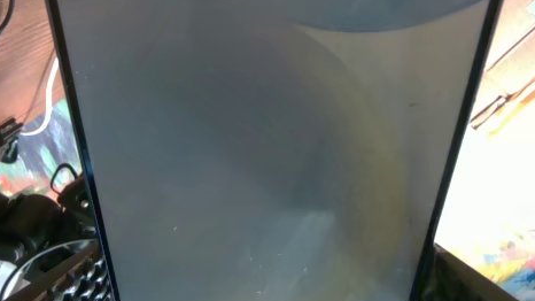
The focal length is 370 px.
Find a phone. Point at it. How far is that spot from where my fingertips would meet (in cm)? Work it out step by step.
Where the fingertips would meet: at (247, 263), depth: about 9.5 cm
Phone: at (271, 44), depth: about 7.0 cm
Forward = object depth - fingertip depth = 7.0 - 9.5 = -2.5 cm
Right of the fingertips: about 0.5 cm
Down from the fingertips: about -5.0 cm
Total distance = sqrt(forward^2 + right^2 + down^2) = sqrt((-2.5)^2 + 0.5^2 + (-5.0)^2) = 5.6 cm
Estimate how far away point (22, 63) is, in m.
0.501
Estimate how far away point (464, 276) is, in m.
0.073
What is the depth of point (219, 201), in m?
0.084
